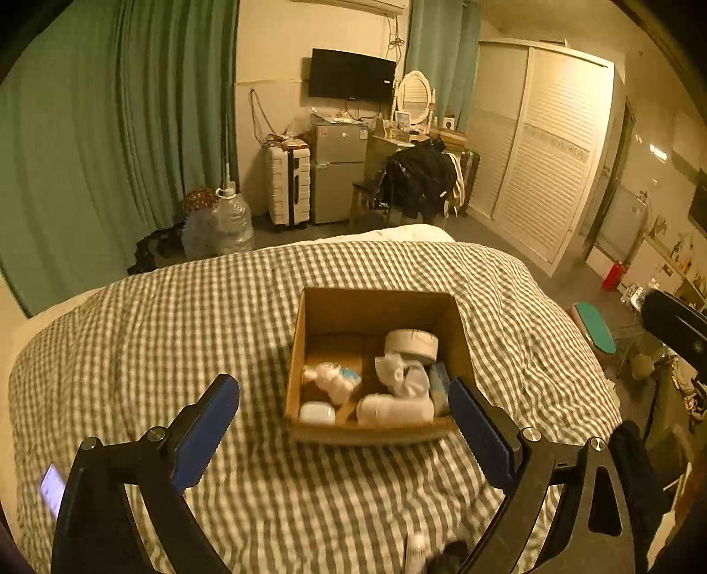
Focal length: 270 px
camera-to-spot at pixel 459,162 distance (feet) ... 6.9
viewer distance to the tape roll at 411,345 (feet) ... 1.1
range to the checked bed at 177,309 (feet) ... 1.4
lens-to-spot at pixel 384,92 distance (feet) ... 5.9
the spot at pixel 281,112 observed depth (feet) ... 5.6
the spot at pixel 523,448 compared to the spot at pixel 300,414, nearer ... spot at pixel 523,448
